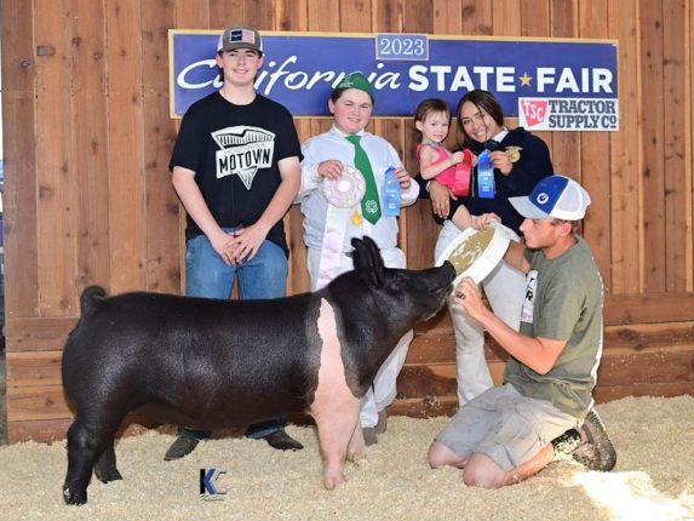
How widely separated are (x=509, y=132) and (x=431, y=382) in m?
1.49

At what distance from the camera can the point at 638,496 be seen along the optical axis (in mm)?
3280

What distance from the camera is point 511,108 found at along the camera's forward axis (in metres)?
4.90

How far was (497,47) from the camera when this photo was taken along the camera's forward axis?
487 cm

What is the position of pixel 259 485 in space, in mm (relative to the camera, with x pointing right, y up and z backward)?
(-358, -923, -3456)

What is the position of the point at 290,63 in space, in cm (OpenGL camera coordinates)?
(-31, 108, -461)

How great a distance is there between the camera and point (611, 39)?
5.05 m

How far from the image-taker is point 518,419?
3506 millimetres

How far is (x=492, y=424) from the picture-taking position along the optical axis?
3.77 metres

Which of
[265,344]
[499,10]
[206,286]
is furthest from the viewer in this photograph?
[499,10]

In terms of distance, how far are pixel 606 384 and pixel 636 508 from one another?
2.02 m

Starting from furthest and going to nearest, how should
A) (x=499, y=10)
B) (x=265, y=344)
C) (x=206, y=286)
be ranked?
(x=499, y=10) → (x=206, y=286) → (x=265, y=344)

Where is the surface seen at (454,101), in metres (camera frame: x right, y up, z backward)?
(0.62, 0.91, -4.83)

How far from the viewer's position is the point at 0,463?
404 centimetres

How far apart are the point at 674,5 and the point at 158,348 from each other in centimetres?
385

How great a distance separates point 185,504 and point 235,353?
61 cm

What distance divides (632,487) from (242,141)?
2.30m

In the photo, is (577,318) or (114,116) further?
(114,116)

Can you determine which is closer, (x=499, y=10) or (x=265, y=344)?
(x=265, y=344)

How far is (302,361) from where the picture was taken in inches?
129

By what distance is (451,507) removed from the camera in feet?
10.2

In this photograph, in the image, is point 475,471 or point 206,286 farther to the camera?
point 206,286

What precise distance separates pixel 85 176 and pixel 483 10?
2443 millimetres
